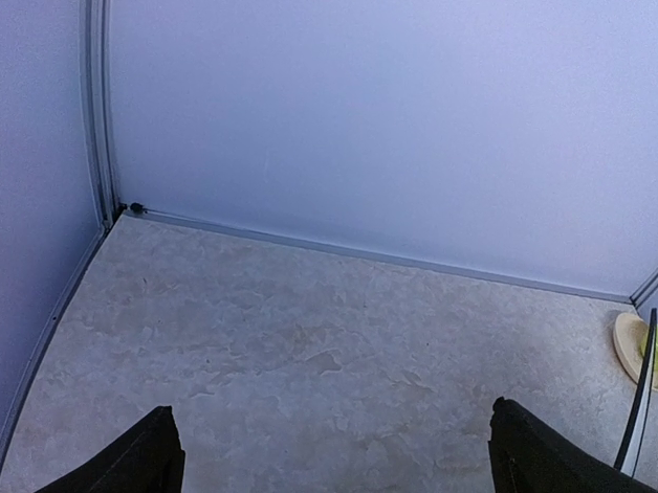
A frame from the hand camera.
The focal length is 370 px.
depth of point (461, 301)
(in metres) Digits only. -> 0.558
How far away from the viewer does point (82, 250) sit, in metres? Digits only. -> 0.478
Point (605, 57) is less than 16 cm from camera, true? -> No.
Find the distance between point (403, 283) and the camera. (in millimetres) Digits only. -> 557
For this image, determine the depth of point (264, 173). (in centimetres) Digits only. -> 51.9
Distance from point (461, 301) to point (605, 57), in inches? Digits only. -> 17.4
